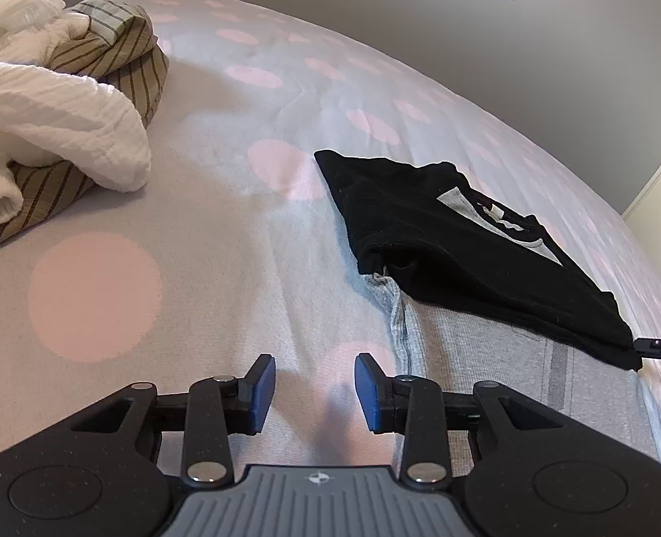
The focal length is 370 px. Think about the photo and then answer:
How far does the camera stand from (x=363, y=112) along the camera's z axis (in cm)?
42.4

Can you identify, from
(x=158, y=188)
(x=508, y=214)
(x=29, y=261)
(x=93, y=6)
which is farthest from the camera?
(x=508, y=214)

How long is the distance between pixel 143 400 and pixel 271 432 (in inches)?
2.83

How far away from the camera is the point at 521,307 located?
26.5cm

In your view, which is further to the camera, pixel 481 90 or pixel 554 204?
pixel 481 90

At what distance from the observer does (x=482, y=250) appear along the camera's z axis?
292 millimetres

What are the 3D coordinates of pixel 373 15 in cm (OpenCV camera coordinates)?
(20.8, -116.5, 142.2)

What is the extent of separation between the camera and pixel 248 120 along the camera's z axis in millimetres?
300

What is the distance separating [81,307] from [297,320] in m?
0.105

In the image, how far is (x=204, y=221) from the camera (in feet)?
0.667

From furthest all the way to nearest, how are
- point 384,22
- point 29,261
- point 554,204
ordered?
point 384,22, point 554,204, point 29,261

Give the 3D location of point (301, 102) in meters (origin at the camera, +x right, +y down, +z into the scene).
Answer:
(-0.030, -0.177, 0.370)

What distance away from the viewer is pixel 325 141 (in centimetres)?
32.8

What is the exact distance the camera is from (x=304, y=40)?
0.621 m

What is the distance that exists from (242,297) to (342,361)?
0.058 m

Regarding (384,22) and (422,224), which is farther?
(384,22)

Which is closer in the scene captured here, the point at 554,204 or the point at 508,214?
the point at 508,214

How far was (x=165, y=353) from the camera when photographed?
143 mm

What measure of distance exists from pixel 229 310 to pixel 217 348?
2.2cm

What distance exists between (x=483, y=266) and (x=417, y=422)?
0.228m

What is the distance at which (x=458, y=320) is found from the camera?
23.6 cm

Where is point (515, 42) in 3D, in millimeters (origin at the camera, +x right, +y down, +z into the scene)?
(908, -1095, 1395)

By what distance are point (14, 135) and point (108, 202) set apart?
7.2 cm
